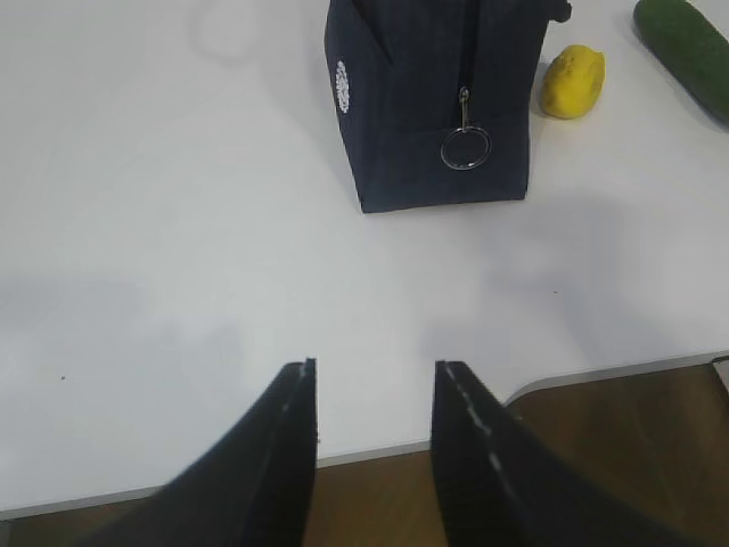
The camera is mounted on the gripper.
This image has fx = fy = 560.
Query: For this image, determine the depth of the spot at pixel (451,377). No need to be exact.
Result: It's 11 centimeters away.
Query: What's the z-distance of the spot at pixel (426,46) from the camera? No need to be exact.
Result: I'd say 30 centimeters.
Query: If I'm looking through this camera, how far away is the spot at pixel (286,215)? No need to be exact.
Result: 42 centimeters from the camera.
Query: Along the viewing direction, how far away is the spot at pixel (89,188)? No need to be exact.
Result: I'd estimate 44 centimeters.
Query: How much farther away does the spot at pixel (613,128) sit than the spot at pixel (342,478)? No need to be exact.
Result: 14 centimeters behind.
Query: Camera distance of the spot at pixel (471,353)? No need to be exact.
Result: Around 36 centimeters.
